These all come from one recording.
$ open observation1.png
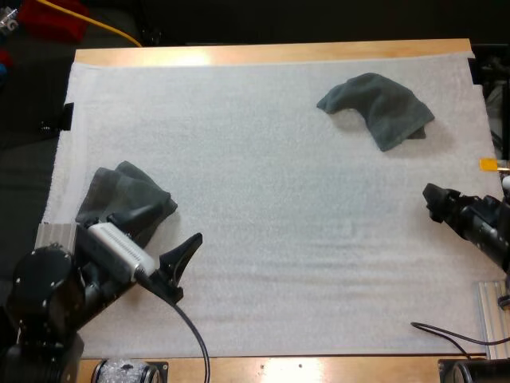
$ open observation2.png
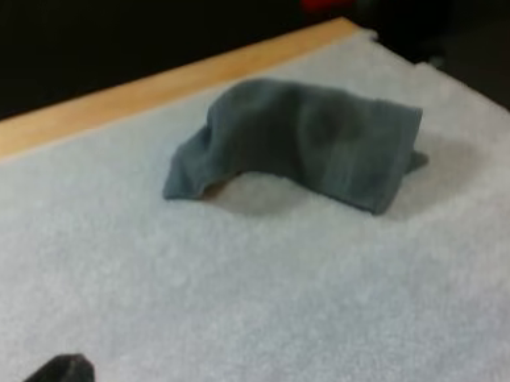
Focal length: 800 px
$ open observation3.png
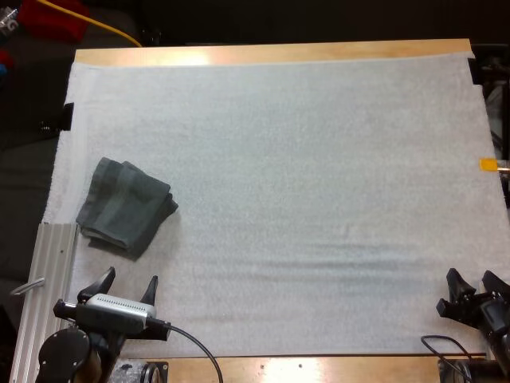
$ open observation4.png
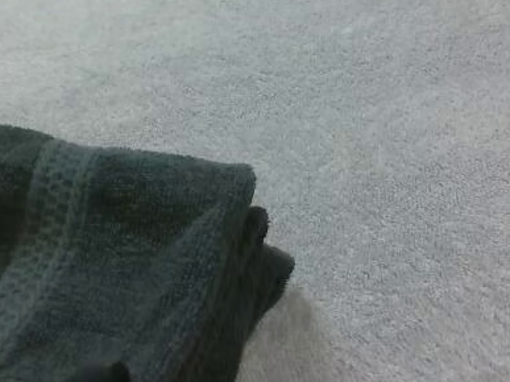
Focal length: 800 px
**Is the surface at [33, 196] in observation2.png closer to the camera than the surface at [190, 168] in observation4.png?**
Nope

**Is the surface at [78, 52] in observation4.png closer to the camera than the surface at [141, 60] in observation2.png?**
Yep

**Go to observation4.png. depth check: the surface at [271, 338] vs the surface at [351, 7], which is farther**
The surface at [351, 7]

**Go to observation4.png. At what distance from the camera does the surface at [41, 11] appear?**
24.5 inches

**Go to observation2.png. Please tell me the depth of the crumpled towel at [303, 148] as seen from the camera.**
27.1 inches

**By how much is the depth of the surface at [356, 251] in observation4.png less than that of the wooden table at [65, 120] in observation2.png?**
13.2 inches

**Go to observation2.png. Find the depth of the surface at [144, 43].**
43.3 inches

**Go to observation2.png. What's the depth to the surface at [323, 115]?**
27.4 inches

